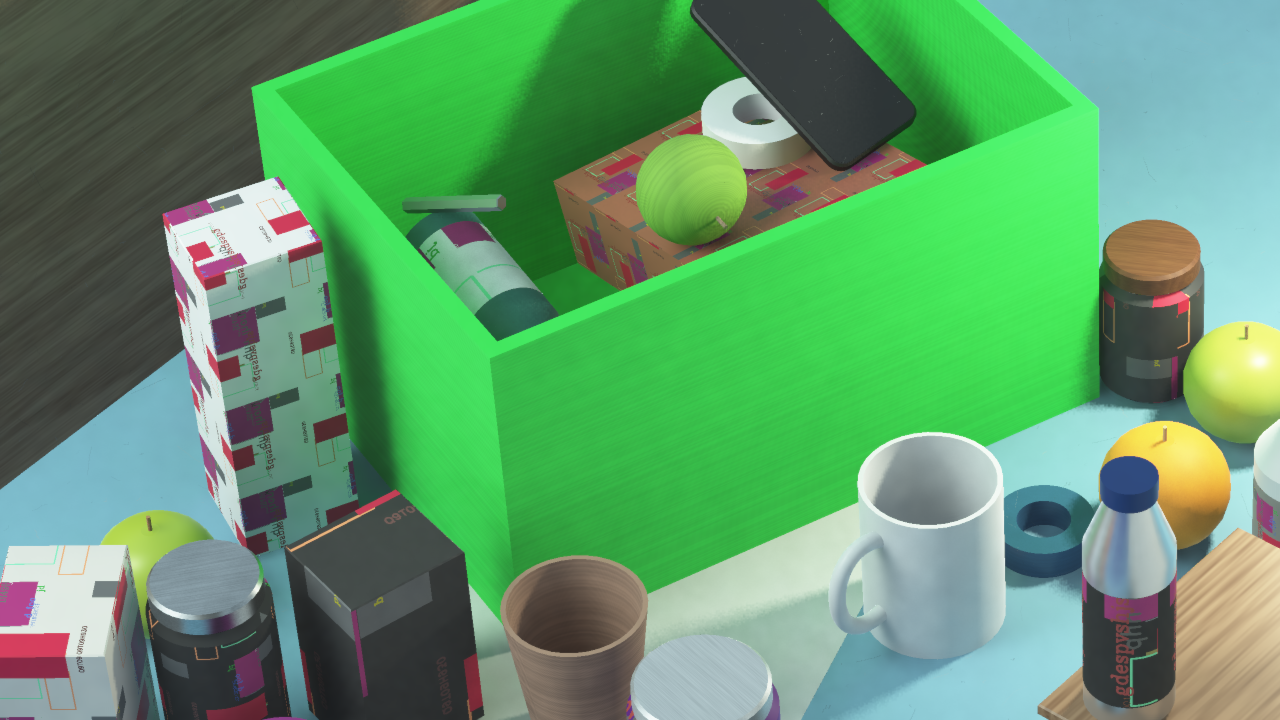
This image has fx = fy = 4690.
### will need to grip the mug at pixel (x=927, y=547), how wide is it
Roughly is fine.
Approx. 0.1 metres

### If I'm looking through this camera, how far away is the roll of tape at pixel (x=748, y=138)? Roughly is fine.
Approx. 2.8 metres

